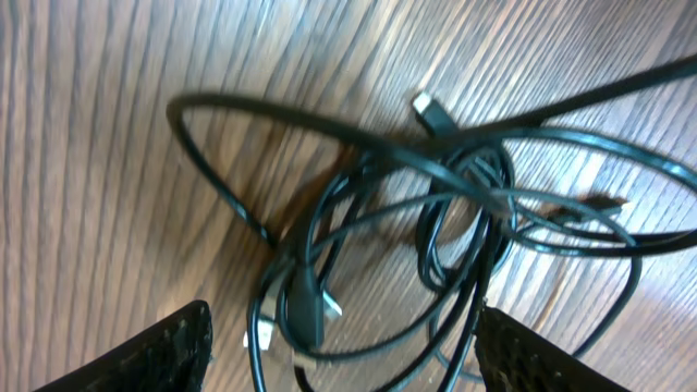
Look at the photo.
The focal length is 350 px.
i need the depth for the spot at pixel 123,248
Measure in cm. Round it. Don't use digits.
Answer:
Seventeen centimetres
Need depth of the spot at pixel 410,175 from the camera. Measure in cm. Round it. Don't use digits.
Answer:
Seventeen centimetres
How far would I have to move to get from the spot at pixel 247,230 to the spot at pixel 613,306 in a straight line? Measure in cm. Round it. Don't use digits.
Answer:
Twenty-two centimetres
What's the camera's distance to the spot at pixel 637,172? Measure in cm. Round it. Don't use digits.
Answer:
Nineteen centimetres
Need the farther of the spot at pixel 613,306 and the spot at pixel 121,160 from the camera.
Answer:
The spot at pixel 613,306
